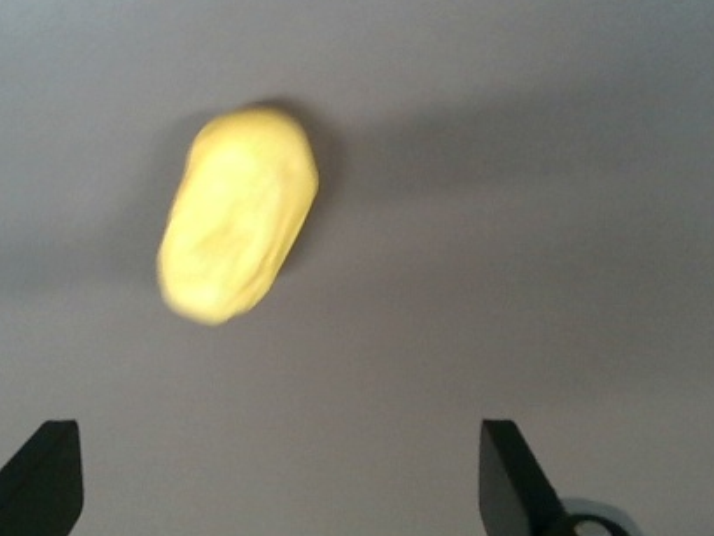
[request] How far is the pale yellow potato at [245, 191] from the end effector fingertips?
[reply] Approximately 0.136 metres.
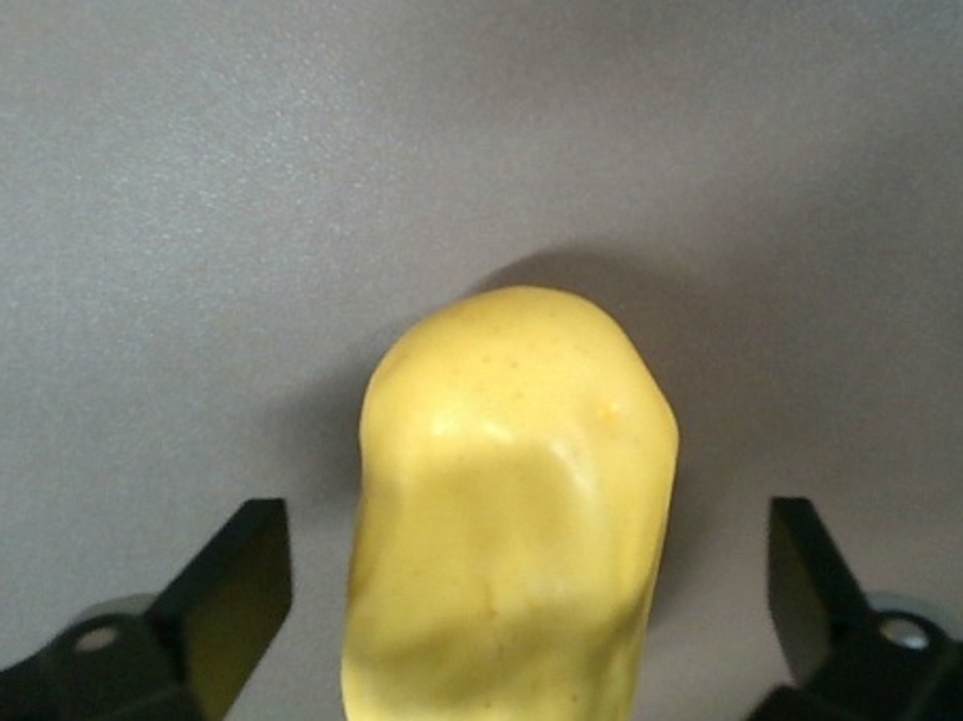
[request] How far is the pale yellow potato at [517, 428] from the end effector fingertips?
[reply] Approximately 0.047 metres.
